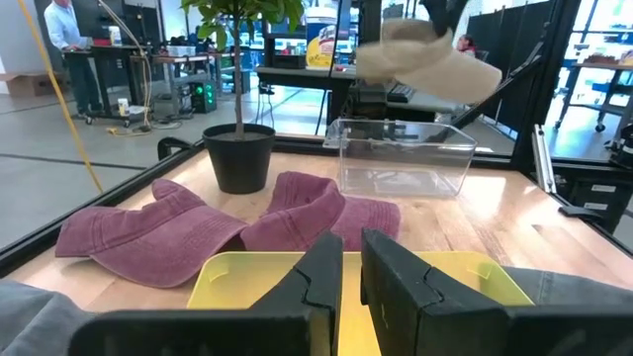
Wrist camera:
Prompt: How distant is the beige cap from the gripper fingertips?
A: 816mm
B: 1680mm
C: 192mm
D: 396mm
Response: D: 396mm

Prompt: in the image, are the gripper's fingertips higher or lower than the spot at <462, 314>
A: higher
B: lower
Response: A: higher

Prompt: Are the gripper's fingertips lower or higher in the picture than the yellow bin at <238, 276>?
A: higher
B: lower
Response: A: higher

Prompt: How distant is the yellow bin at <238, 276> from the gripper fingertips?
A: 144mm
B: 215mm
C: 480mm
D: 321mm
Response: B: 215mm

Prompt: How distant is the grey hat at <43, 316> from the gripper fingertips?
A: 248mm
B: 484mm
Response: A: 248mm

